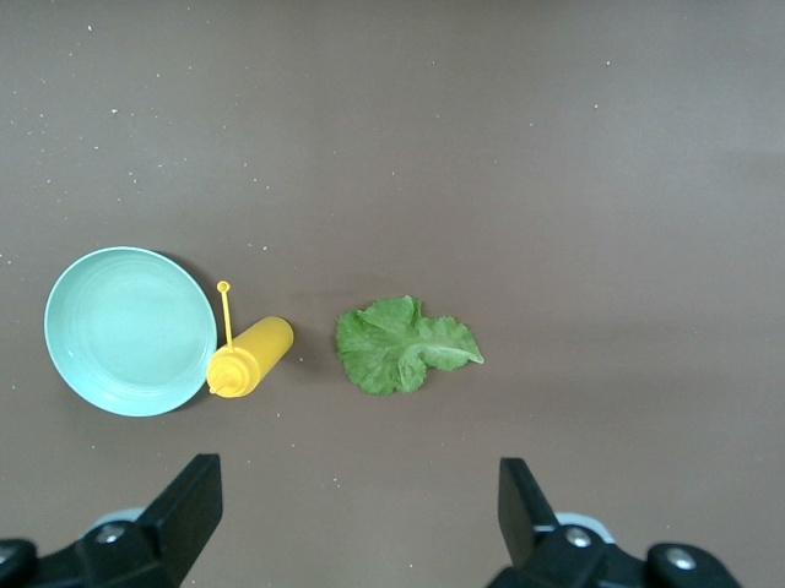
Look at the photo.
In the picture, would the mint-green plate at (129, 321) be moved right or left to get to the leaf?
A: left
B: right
B
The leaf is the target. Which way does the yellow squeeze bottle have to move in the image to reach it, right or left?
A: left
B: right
B
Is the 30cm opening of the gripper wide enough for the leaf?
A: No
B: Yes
B
